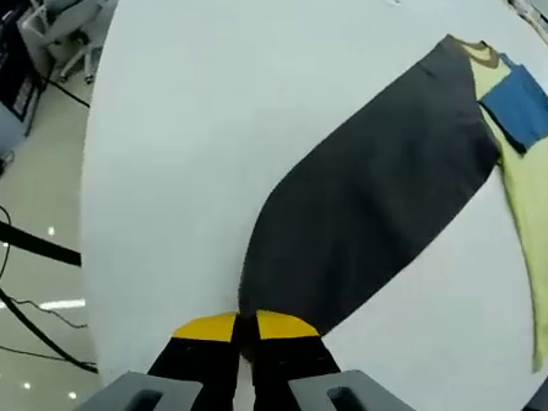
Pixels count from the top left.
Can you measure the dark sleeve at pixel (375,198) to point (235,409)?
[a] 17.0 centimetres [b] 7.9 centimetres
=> a
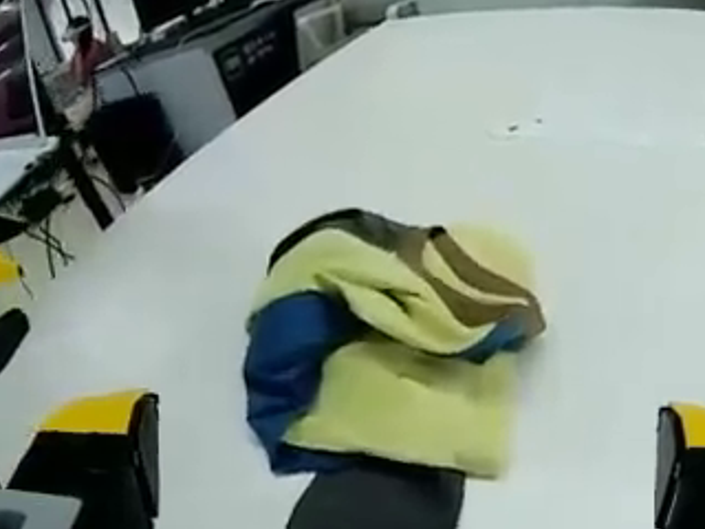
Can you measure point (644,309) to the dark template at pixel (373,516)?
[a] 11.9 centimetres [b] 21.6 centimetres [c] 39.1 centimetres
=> b
